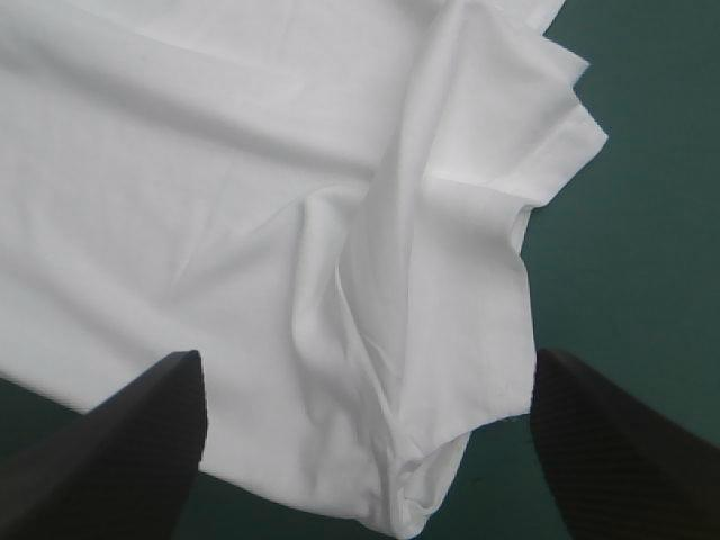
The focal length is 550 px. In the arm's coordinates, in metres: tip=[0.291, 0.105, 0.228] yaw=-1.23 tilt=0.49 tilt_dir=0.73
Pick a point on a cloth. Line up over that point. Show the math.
Cloth: pixel (288, 190)
Spot straight below the gripper: (419, 338)
Error right in the image ~ -0.067 m
Error up in the image ~ 0.072 m
Image right, in the arm's axes = (cos(yaw), sin(yaw)) = (cos(-1.23), sin(-1.23)) = (0.334, -0.942)
Image up, in the arm's axes = (-sin(yaw), cos(yaw)) = (0.942, 0.334)
Move = error right * image right + error up * image up = -0.067 * (0.334, -0.942) + 0.072 * (0.942, 0.334) = (0.045, 0.087) m
New position = tip + move = (0.291, 0.105) + (0.045, 0.087) = (0.336, 0.192) m
Distance to move = sqrt(0.045**2 + 0.087**2) = 0.098 m
Lined up to begin with (within 0.02 m)? 0.098 >= 0.02, so no
